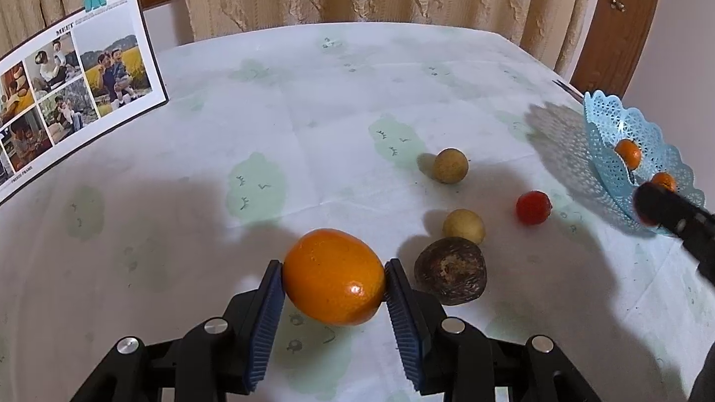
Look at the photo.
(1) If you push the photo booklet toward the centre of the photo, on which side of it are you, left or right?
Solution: Left
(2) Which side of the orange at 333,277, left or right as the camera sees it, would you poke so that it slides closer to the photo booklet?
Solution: Right
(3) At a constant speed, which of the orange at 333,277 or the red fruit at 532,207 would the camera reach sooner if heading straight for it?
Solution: The orange
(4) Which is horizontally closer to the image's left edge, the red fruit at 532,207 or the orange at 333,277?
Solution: The orange
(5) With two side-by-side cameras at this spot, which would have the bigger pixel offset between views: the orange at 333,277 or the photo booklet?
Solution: The orange
